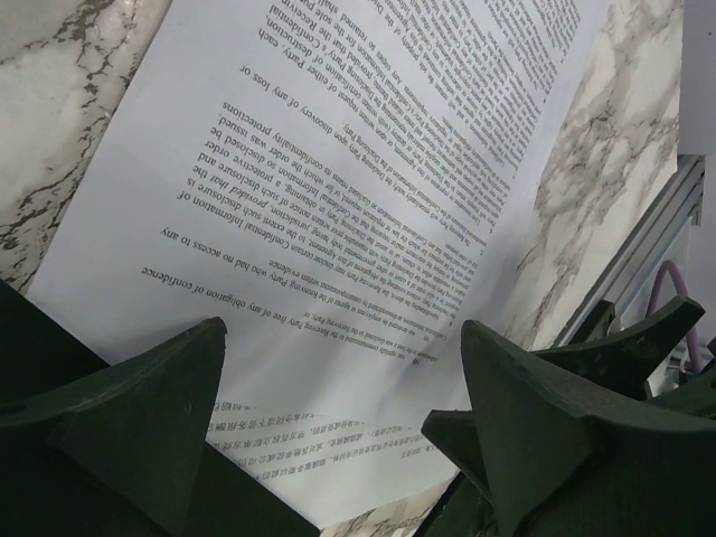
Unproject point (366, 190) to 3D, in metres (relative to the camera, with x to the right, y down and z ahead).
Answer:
(0.002, -0.034, 0.180)

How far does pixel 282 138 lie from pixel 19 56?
0.072m

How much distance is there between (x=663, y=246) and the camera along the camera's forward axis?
0.458 m

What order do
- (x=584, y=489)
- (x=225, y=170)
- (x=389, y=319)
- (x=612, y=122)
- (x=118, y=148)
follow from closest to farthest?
(x=584, y=489) < (x=118, y=148) < (x=225, y=170) < (x=389, y=319) < (x=612, y=122)

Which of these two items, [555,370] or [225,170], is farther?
[225,170]

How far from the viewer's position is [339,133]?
0.165m

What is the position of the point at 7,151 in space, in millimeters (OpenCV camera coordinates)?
(-86, -30, 105)

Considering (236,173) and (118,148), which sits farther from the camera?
(236,173)

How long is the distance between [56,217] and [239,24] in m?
0.077

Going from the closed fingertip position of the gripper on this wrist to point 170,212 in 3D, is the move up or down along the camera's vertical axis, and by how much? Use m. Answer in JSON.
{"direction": "up", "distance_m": 0.038}

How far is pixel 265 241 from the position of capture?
0.156 m

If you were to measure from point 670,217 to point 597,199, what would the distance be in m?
0.185

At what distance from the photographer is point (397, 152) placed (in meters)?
0.187

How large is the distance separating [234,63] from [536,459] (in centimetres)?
13.4

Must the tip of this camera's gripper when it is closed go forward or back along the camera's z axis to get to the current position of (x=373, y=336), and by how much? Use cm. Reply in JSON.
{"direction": "forward", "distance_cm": 5.6}

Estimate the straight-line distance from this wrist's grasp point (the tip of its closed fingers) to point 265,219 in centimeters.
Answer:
4.7

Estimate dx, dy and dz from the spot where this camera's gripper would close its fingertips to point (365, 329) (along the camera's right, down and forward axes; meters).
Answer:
(0.008, 0.006, 0.051)

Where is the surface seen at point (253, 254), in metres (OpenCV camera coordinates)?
(-0.038, -0.007, 0.155)

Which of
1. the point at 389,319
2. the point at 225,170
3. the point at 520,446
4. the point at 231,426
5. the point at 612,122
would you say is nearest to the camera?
the point at 520,446

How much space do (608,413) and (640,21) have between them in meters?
0.343

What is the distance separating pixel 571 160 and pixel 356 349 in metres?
0.199

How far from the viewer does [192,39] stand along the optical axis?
0.125 metres

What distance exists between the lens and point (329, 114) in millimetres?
160

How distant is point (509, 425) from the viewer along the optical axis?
10.1 cm

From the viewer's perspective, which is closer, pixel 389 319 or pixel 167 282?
pixel 167 282

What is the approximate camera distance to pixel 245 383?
0.542ft

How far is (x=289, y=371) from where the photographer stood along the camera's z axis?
0.583 ft
